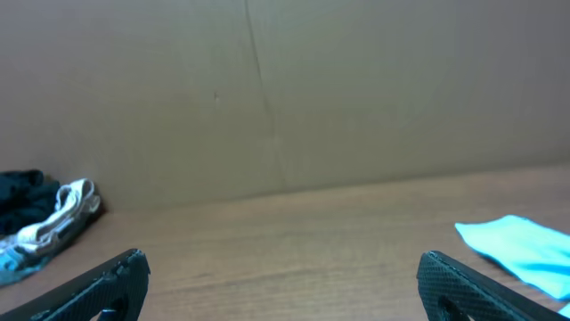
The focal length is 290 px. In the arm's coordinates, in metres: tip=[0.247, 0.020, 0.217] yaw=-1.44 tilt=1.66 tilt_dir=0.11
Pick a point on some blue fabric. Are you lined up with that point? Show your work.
Blue fabric: at (525, 245)
Spot straight below the gripper: below the image
Error right in the image ≈ 0.273 m
Error up in the image ≈ 0.230 m
Image right, in the arm's axes = (cos(yaw), sin(yaw)) = (cos(-1.44), sin(-1.44)) = (0.130, -0.991)
Image up, in the arm's axes = (-sin(yaw), cos(yaw)) = (0.991, 0.130)
Move = error right × image right + error up × image up = 0.273 × (0.130, -0.991) + 0.230 × (0.991, 0.130) = (0.263, -0.241) m
Target = tip + move = (0.247, 0.020) + (0.263, -0.241) = (0.510, -0.221) m
Length of the move = √(0.263² + (-0.241)²) = 0.357 m
Lined up (within 0.02 m)? 0.357 ≥ 0.02, so no
